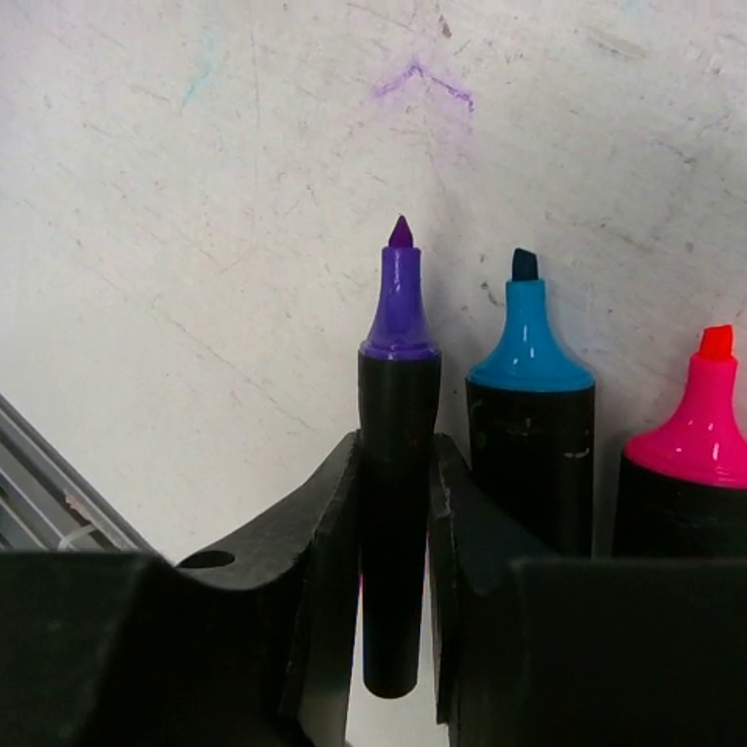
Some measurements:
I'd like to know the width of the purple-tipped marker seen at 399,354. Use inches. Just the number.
0.6
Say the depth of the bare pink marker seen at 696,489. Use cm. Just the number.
10.8
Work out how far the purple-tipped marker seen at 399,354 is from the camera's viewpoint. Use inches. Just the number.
4.8
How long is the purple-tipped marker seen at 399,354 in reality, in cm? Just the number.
11.2
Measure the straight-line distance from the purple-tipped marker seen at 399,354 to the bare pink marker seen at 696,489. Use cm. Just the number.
6.0
